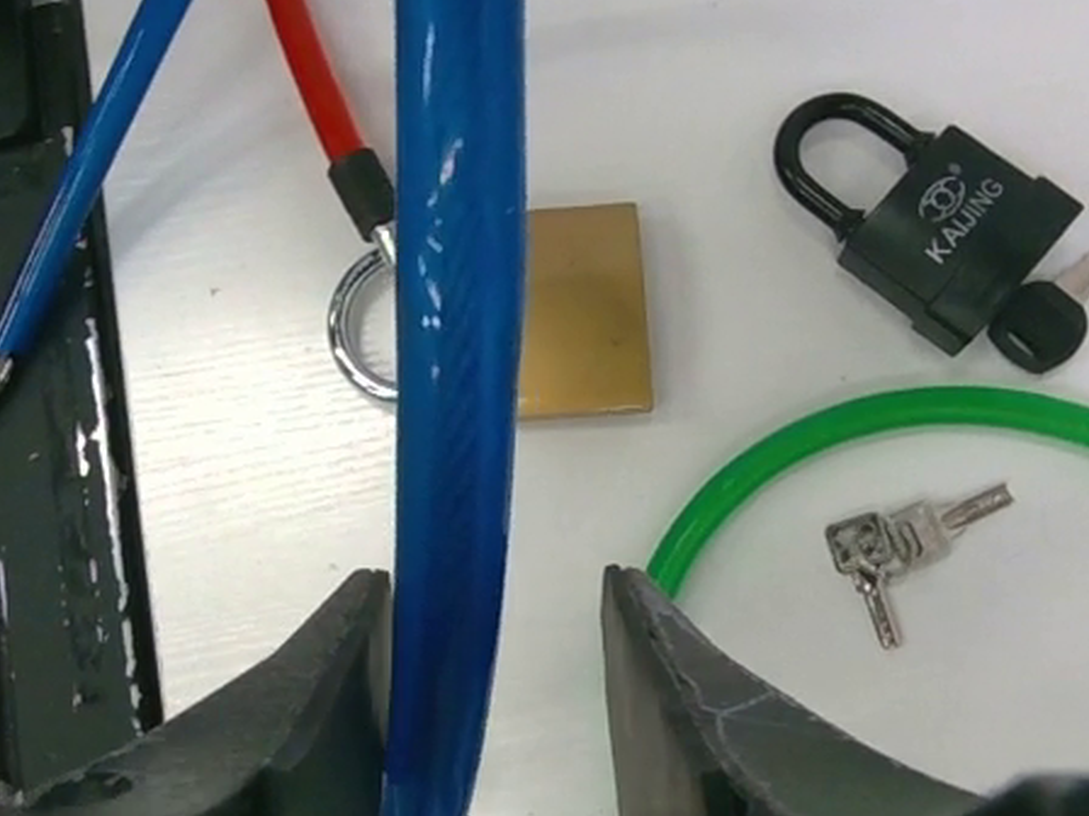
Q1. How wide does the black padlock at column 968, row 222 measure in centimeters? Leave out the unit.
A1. 5.4

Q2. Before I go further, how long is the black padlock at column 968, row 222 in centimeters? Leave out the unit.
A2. 8.7

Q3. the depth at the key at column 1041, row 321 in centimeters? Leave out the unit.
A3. 32.3

